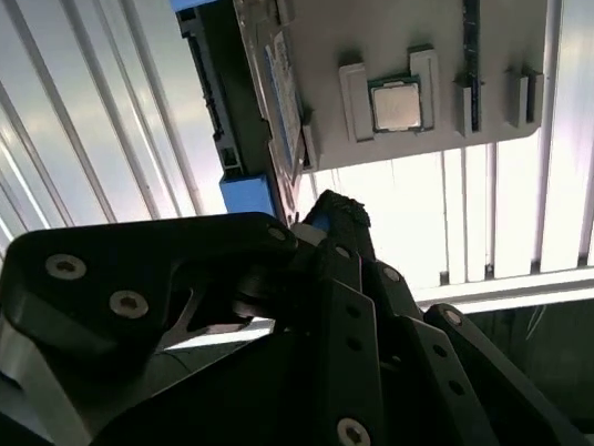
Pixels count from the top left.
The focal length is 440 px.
If I'm looking through this camera, how far away is the blue carrier at (248,191)? No need to be exact.
188mm

Set the gripper width for the processor chip at (396,105): how wide is it? No need to be exact.
32mm

Could you work out the distance between the processor chip at (396,105) and the blue carrier at (248,191)? No need to be exact.
164mm

